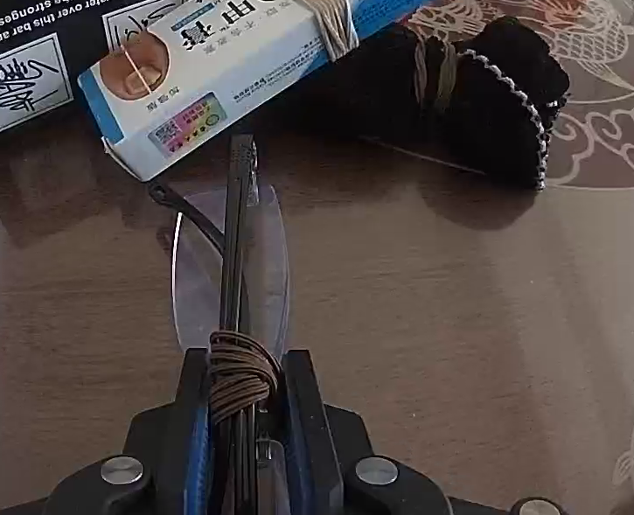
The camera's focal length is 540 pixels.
Roughly how much farther back than the point at [531, 483] is the point at [571, 226]? Reply in plain English. Answer: Around 44 mm, I think.
Estimate depth: the point at [251, 24]. Reply in plain English. Answer: About 143 mm from the camera.
how much farther is the point at [21, 132] compared to the point at [179, 481]
Reply in plain English. Answer: Something like 88 mm.
Estimate the camera's range to the point at [388, 174]. Reply in plain English. Answer: Depth: 171 mm.
How far is the point at [304, 267] from where the picture was taken? Reply in plain English. Answer: Somewhere near 150 mm.
Not the pixel distance, the real one: how far is the point at [251, 24] from the point at [531, 483]? Reply in plain English. Answer: Straight line: 146 mm.
